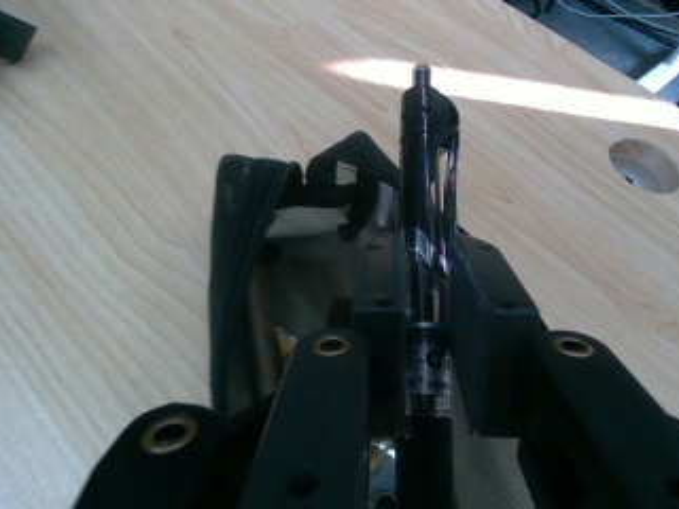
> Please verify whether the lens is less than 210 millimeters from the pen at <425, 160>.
Yes.
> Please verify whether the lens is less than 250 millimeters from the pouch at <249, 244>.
Yes.
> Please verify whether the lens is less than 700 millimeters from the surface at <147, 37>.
Yes.
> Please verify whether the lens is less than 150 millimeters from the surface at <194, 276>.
No.
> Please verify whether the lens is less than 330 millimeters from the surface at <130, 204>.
Yes.
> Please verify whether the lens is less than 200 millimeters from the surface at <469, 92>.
No.
